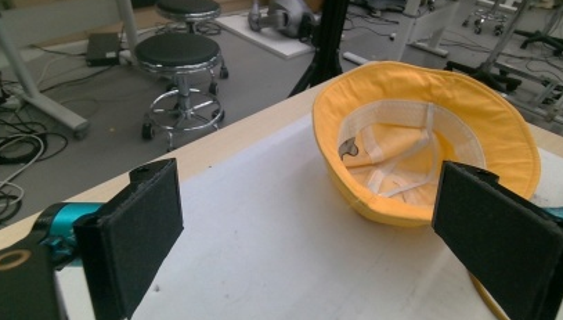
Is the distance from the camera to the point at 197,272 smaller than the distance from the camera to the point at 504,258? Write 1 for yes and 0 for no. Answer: 0
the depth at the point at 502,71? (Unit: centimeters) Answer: 215.7 cm from the camera.
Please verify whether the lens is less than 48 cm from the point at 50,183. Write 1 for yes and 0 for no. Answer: 0
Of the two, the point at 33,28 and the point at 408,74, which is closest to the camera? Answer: The point at 408,74, I think.
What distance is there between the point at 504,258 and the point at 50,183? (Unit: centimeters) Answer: Roughly 140.0 cm in a straight line.
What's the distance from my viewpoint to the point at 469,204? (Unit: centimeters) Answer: About 7.9 cm.
